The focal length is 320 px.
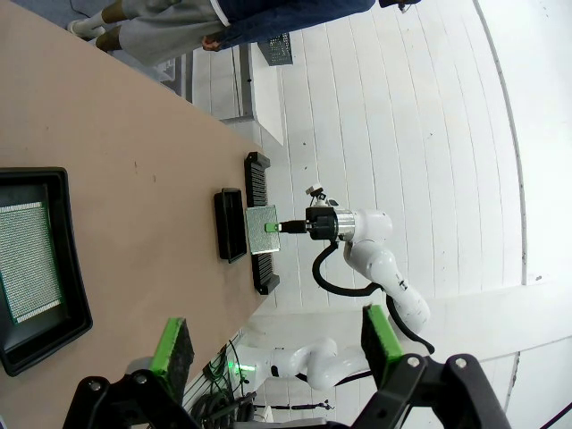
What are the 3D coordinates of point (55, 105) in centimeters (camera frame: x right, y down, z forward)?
(-28.1, -13.9, 31.1)

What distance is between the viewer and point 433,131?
2061mm

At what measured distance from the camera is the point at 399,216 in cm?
214.6

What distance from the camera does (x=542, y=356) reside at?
1.836 m

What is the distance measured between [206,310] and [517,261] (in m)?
2.298

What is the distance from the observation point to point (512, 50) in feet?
5.984

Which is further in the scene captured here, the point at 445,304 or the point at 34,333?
the point at 445,304

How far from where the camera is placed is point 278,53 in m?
1.506

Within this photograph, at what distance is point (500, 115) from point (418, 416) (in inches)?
98.42

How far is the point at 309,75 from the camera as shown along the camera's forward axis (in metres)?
2.218

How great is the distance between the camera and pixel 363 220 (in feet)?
2.790

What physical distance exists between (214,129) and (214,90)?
183.4cm

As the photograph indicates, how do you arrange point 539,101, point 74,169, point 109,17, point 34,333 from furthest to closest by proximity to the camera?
point 539,101 > point 109,17 > point 74,169 > point 34,333

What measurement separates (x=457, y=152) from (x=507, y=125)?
484mm

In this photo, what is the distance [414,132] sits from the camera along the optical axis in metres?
2.091

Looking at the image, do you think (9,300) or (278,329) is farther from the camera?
(278,329)

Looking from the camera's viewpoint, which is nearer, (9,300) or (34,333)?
(9,300)

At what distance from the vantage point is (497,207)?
78.06 inches

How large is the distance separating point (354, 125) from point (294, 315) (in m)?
1.423

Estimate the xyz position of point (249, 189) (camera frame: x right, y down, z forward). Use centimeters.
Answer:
(-11.2, -9.5, 105.6)

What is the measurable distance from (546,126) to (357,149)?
1.552 metres

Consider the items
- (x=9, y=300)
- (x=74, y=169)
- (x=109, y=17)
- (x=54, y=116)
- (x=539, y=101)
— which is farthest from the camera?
(x=539, y=101)

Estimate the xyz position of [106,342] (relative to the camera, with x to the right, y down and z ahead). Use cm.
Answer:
(-24.4, 17.2, 37.6)
